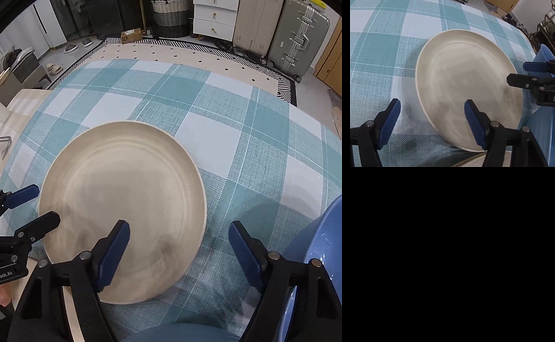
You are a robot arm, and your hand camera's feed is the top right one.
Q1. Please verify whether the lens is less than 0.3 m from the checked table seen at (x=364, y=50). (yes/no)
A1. yes

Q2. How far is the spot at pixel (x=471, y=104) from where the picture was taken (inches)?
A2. approx. 4.3 in

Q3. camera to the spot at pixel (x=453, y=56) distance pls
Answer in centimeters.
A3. approx. 21.8 cm

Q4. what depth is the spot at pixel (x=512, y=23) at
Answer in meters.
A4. approx. 1.825 m

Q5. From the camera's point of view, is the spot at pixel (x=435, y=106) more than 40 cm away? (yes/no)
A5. no

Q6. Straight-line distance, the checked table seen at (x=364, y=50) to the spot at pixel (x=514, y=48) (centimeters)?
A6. approx. 44.6 cm

